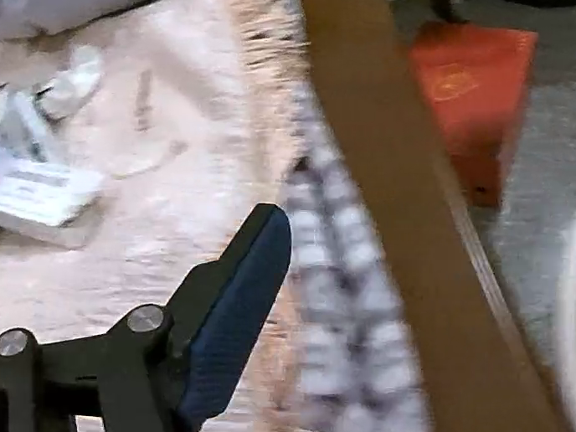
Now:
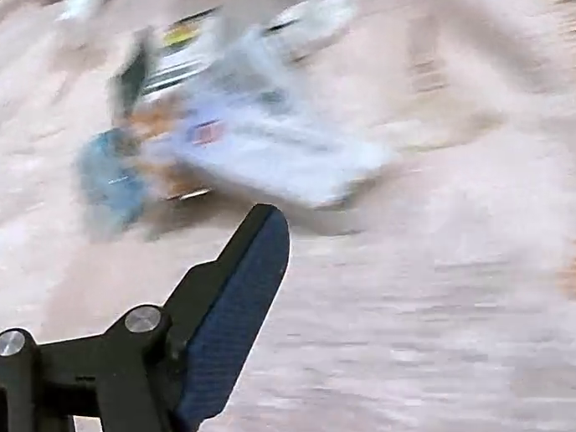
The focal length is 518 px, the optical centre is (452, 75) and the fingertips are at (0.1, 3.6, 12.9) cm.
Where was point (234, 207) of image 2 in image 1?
[11, 239]
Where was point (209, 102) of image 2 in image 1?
out of view
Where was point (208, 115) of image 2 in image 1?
out of view
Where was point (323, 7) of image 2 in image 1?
[78, 72]
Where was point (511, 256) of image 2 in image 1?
[173, 247]
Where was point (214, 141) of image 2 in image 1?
out of view
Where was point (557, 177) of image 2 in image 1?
[215, 182]
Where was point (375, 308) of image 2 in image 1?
[83, 296]
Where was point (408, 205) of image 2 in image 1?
[114, 217]
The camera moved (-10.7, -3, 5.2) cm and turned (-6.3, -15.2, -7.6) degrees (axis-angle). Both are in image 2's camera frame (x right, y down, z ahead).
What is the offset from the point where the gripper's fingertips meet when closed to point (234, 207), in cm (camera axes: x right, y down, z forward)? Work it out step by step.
In image 1: (11, 239)
Lens distortion: too large to triangulate
Depth by eye ≈ 26.2 cm
Right of the camera ≈ -12.1 cm
Down from the camera ≈ 7.3 cm
From the fingertips = (right, down, depth) − fingertips = (-12.1, 7.3, 26.2) − (0.1, 3.6, 12.9) = (-12.2, 3.7, 13.3) cm
Between the fingers? no
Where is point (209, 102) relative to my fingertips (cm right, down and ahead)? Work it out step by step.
In image 1: out of view, so can't triangulate
Depth by eye ≈ 28.1 cm
Right of the camera ≈ -14.3 cm
Down from the camera ≈ 1.6 cm
From the fingertips = (right, down, depth) − fingertips = (-14.3, 1.6, 28.1) − (0.1, 3.6, 12.9) = (-14.4, -2.0, 15.2) cm
Between the fingers? no
